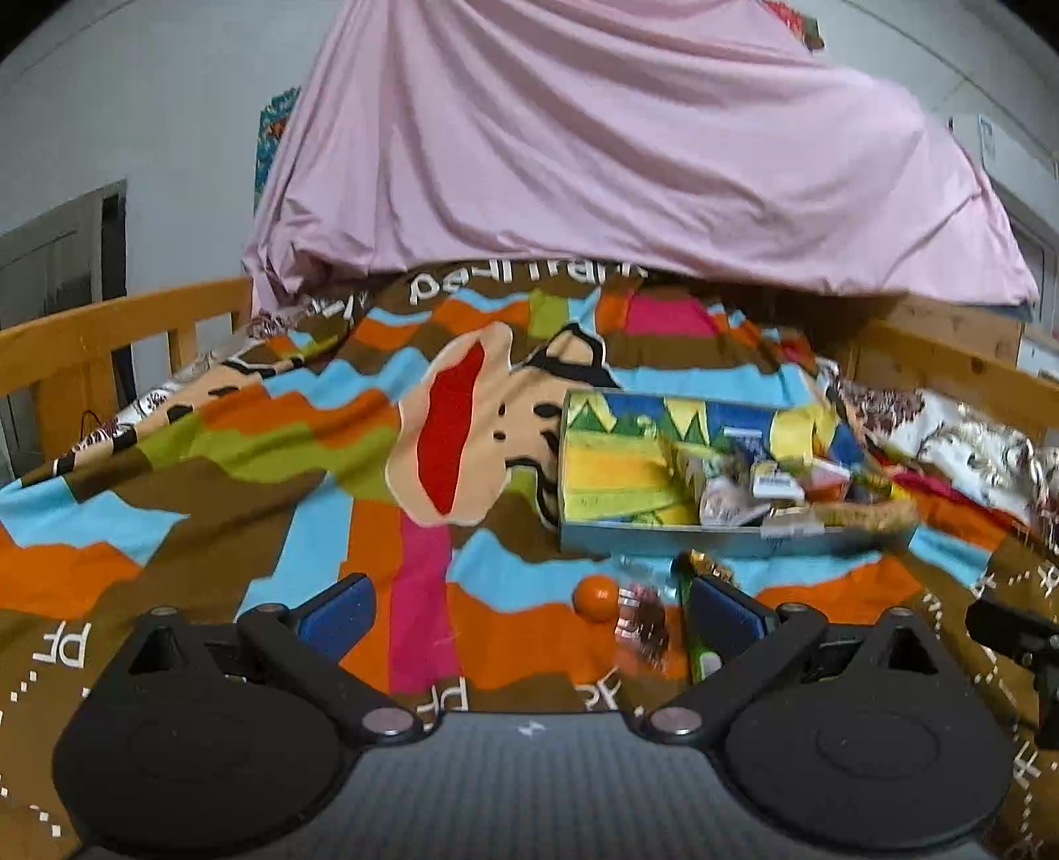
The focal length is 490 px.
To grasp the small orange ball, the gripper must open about 3 centimeters.
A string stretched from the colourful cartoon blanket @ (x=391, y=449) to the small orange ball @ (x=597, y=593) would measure 22 centimeters.
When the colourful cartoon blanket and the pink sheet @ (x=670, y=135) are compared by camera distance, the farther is the pink sheet.
